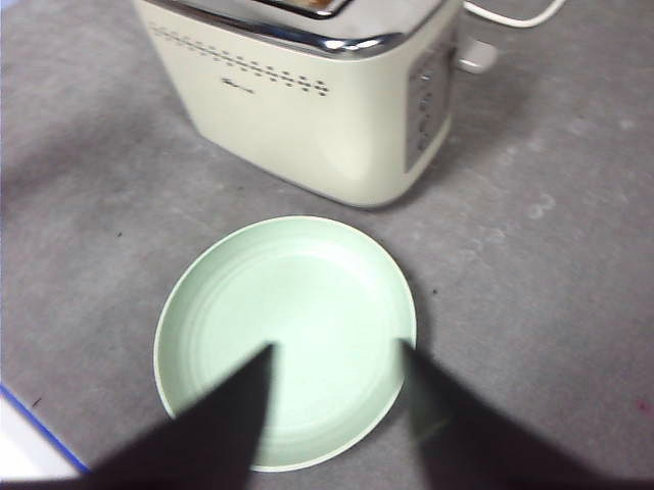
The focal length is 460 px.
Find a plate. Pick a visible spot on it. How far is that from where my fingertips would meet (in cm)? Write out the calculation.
Where the fingertips would meet: pixel (338, 354), depth ≈ 12.3 cm
Plate: pixel (308, 285), depth ≈ 38.8 cm
Forward = object depth − fingertip depth = 38.8 − 12.3 = 26.5 cm
Right of the fingertips ≈ -2.4 cm
Down from the fingertips ≈ 0.6 cm
Straight-line distance = √(forward² + right² + down²) = √(26.5² + (-2.4)² + 0.6²) = 26.6 cm
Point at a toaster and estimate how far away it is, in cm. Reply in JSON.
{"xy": [325, 92], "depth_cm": 30.5}
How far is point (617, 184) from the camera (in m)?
0.409
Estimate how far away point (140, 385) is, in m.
0.364
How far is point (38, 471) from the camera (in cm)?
34.1
